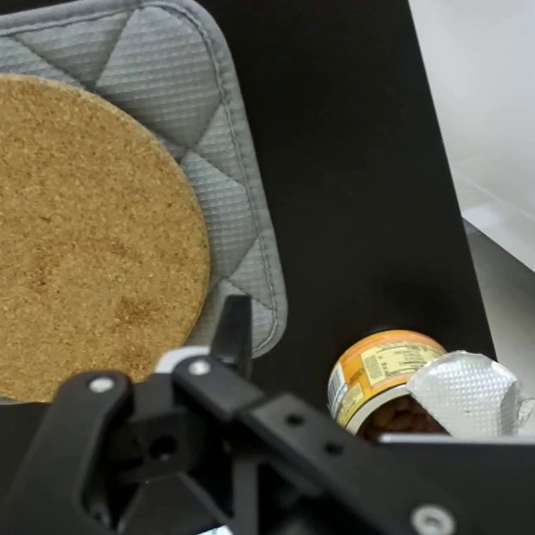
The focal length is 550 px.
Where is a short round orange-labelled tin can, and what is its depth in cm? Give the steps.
Pixel: (384, 364)
Opposite edges: (329, 407), (426, 336)
Size in the image = sqrt((426 - 329)**2 + (407 - 336)**2) = 120 px
True size ~ 7.3 cm
Depth = focal length * true size / size in the image = 550 * 7.3 / 120 = 33.5 cm
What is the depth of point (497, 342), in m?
0.702
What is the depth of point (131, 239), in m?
0.285
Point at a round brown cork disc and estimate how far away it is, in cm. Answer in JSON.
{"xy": [34, 238], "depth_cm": 28.2}
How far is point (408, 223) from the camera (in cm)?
31.3
